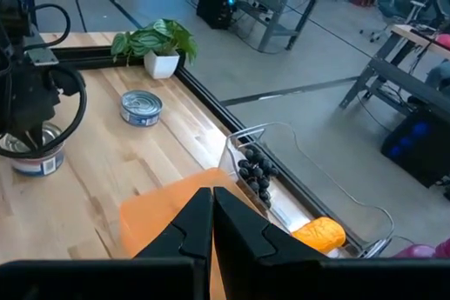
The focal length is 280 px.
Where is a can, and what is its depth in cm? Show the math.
Position in the image: (141, 103)
Edges: (120, 106), (160, 110)
Span in the image = sqrt((160 - 120)^2 + (110 - 106)^2) = 40 px
Actual span ≈ 8.0 cm
Depth = focal length * actual span / span in the image = 280 * 8.0 / 40 = 56.0 cm
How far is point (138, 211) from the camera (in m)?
0.399
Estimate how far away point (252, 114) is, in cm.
235.0
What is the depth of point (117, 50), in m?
0.691
